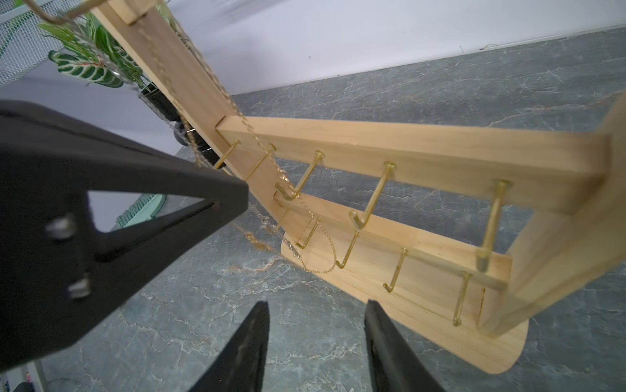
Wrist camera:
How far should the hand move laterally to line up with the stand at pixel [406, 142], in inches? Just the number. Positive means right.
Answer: +1.4
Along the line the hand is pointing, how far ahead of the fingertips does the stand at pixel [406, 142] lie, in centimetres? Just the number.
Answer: 2.5
